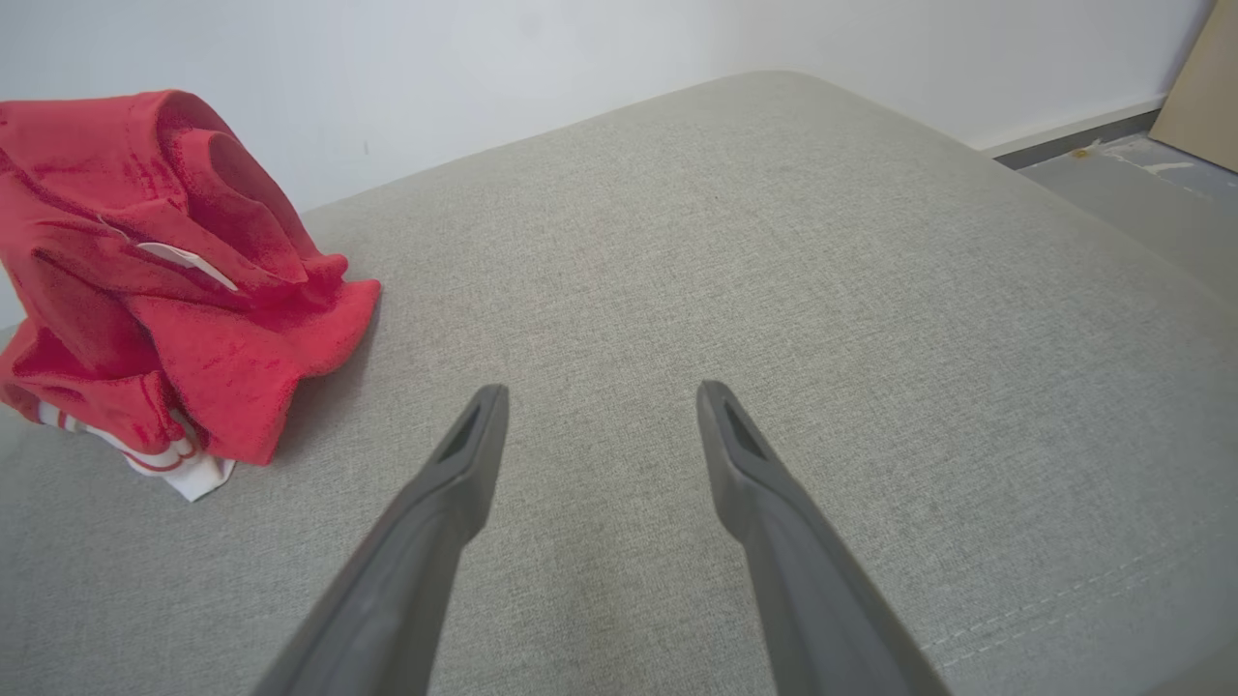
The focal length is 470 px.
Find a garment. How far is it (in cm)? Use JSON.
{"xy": [164, 281], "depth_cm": 19.3}
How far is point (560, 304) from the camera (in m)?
0.254
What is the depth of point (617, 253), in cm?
27.3
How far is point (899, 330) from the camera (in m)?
0.210
